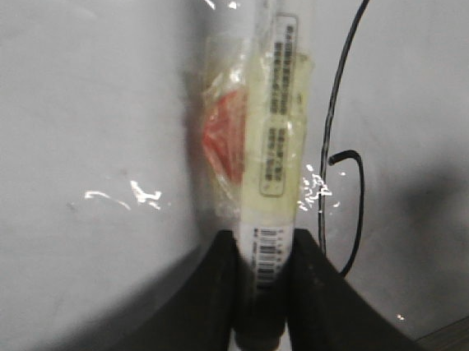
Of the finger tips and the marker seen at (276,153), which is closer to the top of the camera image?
the marker seen at (276,153)
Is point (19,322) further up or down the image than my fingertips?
down
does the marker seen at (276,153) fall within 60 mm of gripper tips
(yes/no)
yes
